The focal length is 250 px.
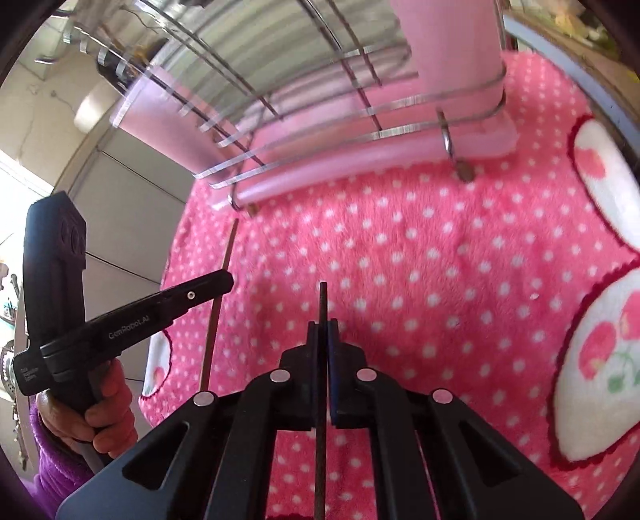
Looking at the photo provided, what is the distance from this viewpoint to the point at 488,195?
126 mm

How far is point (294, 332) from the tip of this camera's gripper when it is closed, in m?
0.040

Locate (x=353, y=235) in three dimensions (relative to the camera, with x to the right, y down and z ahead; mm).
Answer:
(22, -19, 166)

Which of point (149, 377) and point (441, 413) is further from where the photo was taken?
point (149, 377)

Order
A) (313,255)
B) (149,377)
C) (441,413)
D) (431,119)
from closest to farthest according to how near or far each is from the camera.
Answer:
(441,413)
(431,119)
(313,255)
(149,377)

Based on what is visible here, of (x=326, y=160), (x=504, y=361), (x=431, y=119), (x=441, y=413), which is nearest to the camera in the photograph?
(x=441, y=413)

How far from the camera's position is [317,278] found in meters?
0.170

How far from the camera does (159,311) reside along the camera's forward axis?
0.110m

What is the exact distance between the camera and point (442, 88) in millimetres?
93

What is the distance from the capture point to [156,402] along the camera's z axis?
215mm

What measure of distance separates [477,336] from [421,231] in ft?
0.233

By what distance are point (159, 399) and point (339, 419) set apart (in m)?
0.273

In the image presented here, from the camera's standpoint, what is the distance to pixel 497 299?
10.5 cm

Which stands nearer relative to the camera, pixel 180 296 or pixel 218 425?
pixel 218 425

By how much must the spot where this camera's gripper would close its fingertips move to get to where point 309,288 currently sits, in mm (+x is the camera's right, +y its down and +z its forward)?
(-9, -20, 40)

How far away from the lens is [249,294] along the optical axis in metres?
0.196

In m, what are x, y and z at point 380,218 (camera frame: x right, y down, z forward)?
(0.040, -0.031, 0.161)

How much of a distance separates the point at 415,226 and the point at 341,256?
0.175 feet

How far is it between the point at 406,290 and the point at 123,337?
154mm

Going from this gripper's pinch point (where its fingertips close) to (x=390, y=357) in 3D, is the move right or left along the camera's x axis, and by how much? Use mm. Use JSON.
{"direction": "right", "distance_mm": 38}

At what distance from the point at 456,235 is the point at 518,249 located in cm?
4.0

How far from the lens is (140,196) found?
0.718 meters

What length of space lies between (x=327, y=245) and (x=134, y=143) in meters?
1.004

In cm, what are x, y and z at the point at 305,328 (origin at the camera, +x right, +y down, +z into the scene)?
(-1.1, 4.3, 16.0)

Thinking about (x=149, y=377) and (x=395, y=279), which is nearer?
(x=395, y=279)

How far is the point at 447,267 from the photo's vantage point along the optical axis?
126 millimetres

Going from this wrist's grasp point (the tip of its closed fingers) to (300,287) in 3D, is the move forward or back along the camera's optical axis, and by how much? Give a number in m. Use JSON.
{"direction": "forward", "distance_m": 0.045}
